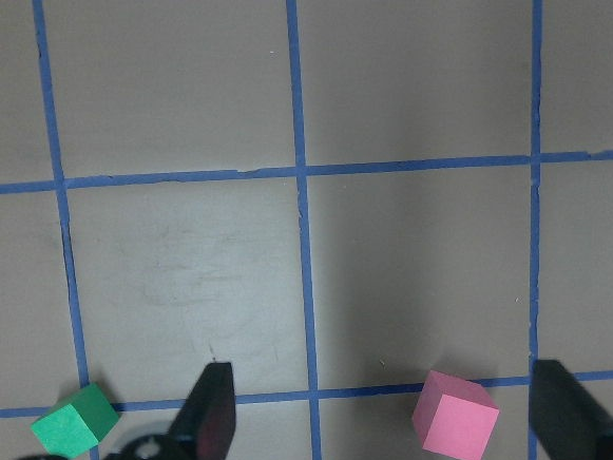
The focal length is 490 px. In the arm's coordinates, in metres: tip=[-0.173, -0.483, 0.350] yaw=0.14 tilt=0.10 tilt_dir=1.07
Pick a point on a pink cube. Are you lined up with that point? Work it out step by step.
Pink cube: at (456, 414)
Where the gripper would land: (344, 247)
Offset right in the picture: about 0.104 m
Offset up in the picture: about -0.158 m
Picture right, in the arm's axes = (cos(yaw), sin(yaw)) = (cos(0.14), sin(0.14)) = (0.990, 0.140)
Picture up, in the arm's axes = (-sin(yaw), cos(yaw)) = (-0.140, 0.990)
Move = offset right * picture right + offset up * picture up = 0.104 * (0.990, 0.140) + (-0.158) * (-0.140, 0.990) = (0.125, -0.142) m
Goal = tip + move = (-0.173, -0.483) + (0.125, -0.142) = (-0.048, -0.625) m
Length of the move = sqrt(0.125^2 + (-0.142)^2) = 0.189 m
Lined up (within 0.02 m)? 0.189 >= 0.02, so no
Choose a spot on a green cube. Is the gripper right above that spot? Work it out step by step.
Green cube: at (76, 424)
Where the gripper would land: (344, 247)
Offset right in the picture: about -0.262 m
Offset up in the picture: about -0.162 m
Picture right, in the arm's axes = (cos(yaw), sin(yaw)) = (cos(0.14), sin(0.14)) = (0.990, 0.140)
Picture up, in the arm's axes = (-sin(yaw), cos(yaw)) = (-0.140, 0.990)
Move = offset right * picture right + offset up * picture up = -0.262 * (0.990, 0.140) + (-0.162) * (-0.140, 0.990) = (-0.237, -0.197) m
Goal = tip + move = (-0.173, -0.483) + (-0.237, -0.197) = (-0.410, -0.680) m
Length of the move = sqrt((-0.237)^2 + (-0.197)^2) = 0.308 m
Lined up (within 0.02 m)? 0.308 >= 0.02, so no
